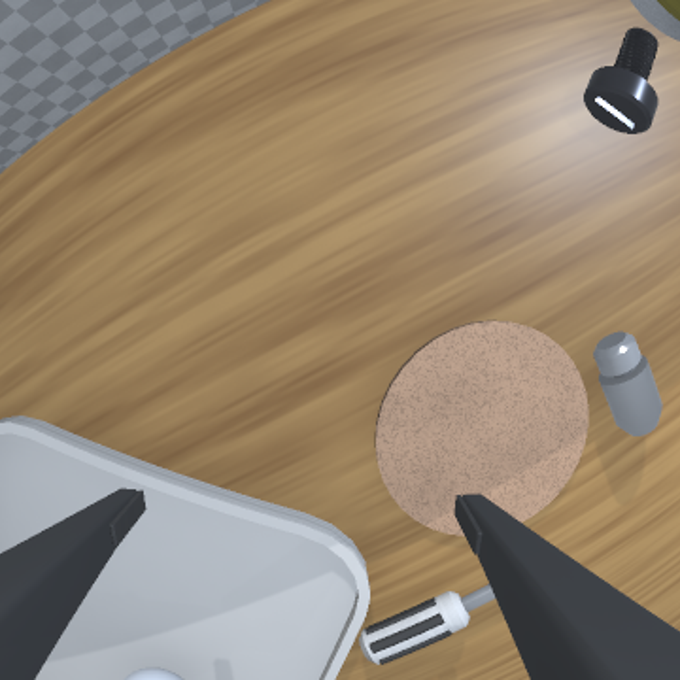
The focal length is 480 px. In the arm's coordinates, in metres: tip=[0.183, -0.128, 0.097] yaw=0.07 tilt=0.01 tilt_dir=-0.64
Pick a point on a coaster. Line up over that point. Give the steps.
Coaster: pixel (482, 424)
Where the gripper would land: (304, 444)
Gap right in the picture ≈ 0.070 m
Gap up in the picture ≈ 0.008 m
Picture right, in the arm's axes = (cos(yaw), sin(yaw)) = (cos(0.07), sin(0.07)) = (0.998, 0.070)
Picture up, in the arm's axes = (-sin(yaw), cos(yaw)) = (-0.070, 0.998)
Move = gap right · picture right + gap up · picture up = 0.070 · (0.998, 0.070) + 0.008 · (-0.070, 0.998) = (0.069, 0.013) m
New position = tip + move = (0.183, -0.128) + (0.069, 0.013) = (0.252, -0.115) m
Length of the move = √(0.069² + 0.013²) = 0.070 m
Lined up before the move (within 0.02 m)? 0.070 ≥ 0.02, so no
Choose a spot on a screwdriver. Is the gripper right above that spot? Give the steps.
Screwdriver: pixel (420, 626)
Where the gripper would land: (304, 444)
Gap right in the picture ≈ 0.048 m
Gap up in the picture ≈ -0.081 m
Picture right, in the arm's axes = (cos(yaw), sin(yaw)) = (cos(0.07), sin(0.07)) = (0.998, 0.070)
Picture up, in the arm's axes = (-sin(yaw), cos(yaw)) = (-0.070, 0.998)
Move = gap right · picture right + gap up · picture up = 0.048 · (0.998, 0.070) + (-0.081) · (-0.070, 0.998) = (0.054, -0.077) m
New position = tip + move = (0.183, -0.128) + (0.054, -0.077) = (0.237, -0.205) m
Length of the move = √(0.054² + (-0.077)²) = 0.094 m
Lined up (within 0.02 m)? 0.094 ≥ 0.02, so no
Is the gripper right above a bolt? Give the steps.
Bolt: pixel (624, 89)
Where the gripper would land: (304, 444)
Gap right in the picture ≈ 0.118 m
Gap up in the picture ≈ 0.140 m
Picture right, in the arm's axes = (cos(yaw), sin(yaw)) = (cos(0.07), sin(0.07)) = (0.998, 0.070)
Picture up, in the arm's axes = (-sin(yaw), cos(yaw)) = (-0.070, 0.998)
Move = gap right · picture right + gap up · picture up = 0.118 · (0.998, 0.070) + 0.140 · (-0.070, 0.998) = (0.108, 0.148) m
New position = tip + move = (0.183, -0.128) + (0.108, 0.148) = (0.291, 0.020) m
Length of the move = √(0.108² + 0.148²) = 0.183 m
Lined up (within 0.02 m)? 0.183 ≥ 0.02, so no
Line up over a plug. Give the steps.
Plug: pixel (628, 384)
Where the gripper would land: (304, 444)
Gap right in the picture ≈ 0.125 m
Gap up in the picture ≈ 0.027 m
Picture right, in the arm's axes = (cos(yaw), sin(yaw)) = (cos(0.07), sin(0.07)) = (0.998, 0.070)
Picture up, in the arm's axes = (-sin(yaw), cos(yaw)) = (-0.070, 0.998)
Move = gap right · picture right + gap up · picture up = 0.125 · (0.998, 0.070) + 0.027 · (-0.070, 0.998) = (0.123, 0.036) m
New position = tip + move = (0.183, -0.128) + (0.123, 0.036) = (0.306, -0.092) m
Length of the move = √(0.123² + 0.036²) = 0.128 m
Lined up before the move (within 0.02 m)? 0.128 ≥ 0.02, so no
